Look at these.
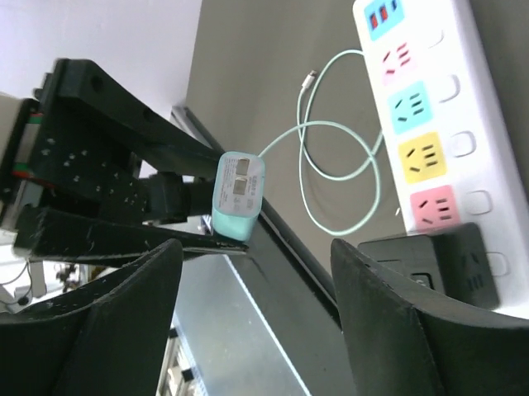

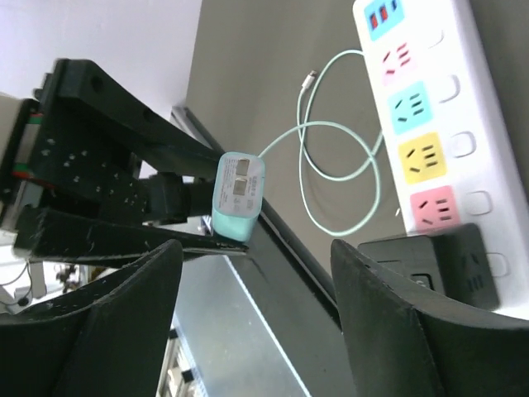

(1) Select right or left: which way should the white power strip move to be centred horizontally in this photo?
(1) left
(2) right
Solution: (1) left
